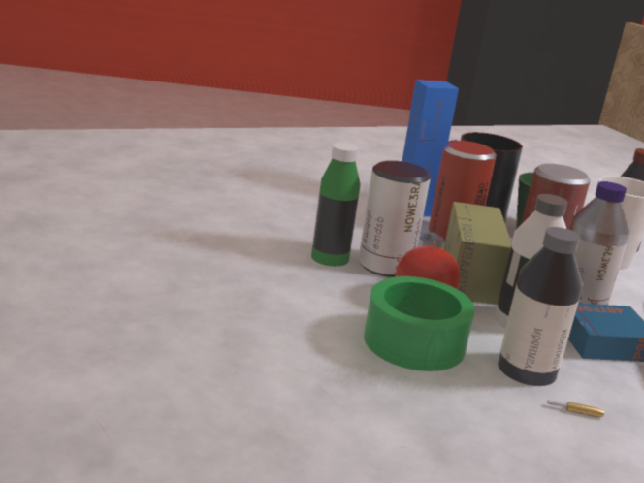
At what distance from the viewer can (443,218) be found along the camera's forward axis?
104.8cm

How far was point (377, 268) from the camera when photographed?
940mm

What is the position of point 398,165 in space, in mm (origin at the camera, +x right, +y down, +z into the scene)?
(87, -87, 934)

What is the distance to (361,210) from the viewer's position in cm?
112.7

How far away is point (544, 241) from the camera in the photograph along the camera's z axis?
0.739m

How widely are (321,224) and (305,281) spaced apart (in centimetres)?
7.4

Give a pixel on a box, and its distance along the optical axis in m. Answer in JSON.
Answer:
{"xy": [612, 334], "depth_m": 0.822}

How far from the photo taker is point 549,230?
741 mm

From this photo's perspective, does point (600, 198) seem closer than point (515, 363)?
No

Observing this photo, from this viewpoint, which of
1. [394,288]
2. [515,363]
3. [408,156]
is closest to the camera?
[515,363]

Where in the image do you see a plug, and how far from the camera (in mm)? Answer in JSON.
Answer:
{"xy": [578, 408], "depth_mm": 732}

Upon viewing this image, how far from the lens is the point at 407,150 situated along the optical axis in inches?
43.79

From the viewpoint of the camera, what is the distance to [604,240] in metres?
0.879

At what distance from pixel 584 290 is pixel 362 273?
9.69 inches

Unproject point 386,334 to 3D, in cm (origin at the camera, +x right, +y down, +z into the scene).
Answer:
(6.1, 8.7, 76.8)

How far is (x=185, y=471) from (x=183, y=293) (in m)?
0.278

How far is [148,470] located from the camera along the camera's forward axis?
595 millimetres

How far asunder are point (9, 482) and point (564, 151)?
1.224 metres

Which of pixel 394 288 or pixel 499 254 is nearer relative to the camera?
pixel 394 288
